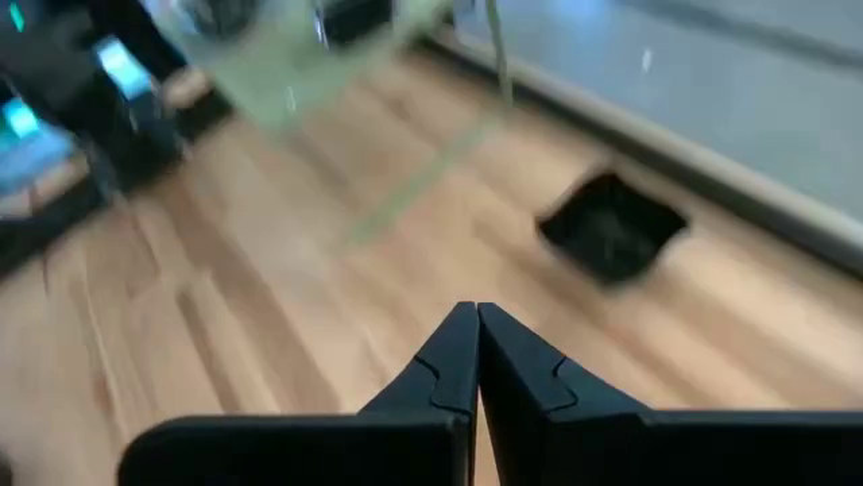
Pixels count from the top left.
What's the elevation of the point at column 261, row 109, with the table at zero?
150 mm

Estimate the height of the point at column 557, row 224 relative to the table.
21 mm

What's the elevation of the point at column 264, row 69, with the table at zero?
151 mm

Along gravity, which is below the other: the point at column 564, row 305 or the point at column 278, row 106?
the point at column 564, row 305

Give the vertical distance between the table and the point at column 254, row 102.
150 mm

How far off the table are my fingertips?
225 mm

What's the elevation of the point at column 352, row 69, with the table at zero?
146 mm

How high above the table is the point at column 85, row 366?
0 mm

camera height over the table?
327 mm

